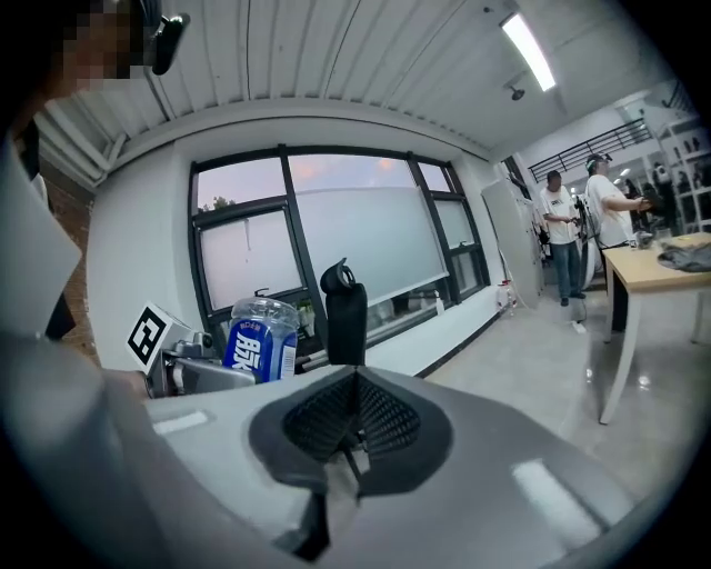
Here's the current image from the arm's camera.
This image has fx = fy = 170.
(1) Which of the spot at pixel x=410, y=293 and the spot at pixel x=341, y=269 is at the greater distance from the camera?
Solution: the spot at pixel x=410, y=293
(2) Along the viewing direction, how far away is the spot at pixel x=403, y=245? (Unit: cm)
Solution: 184 cm
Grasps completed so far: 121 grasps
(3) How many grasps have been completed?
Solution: 121 grasps
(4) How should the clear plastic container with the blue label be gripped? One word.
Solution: Gently
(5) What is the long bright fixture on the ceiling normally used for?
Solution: It is used to light the room.
(6) quick q: the spot at pixel x=246, y=287 farther from cam than the bottle near x=261, y=340? Write 1 for yes and 0 for no.
Solution: 1
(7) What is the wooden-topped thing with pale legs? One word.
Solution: Table
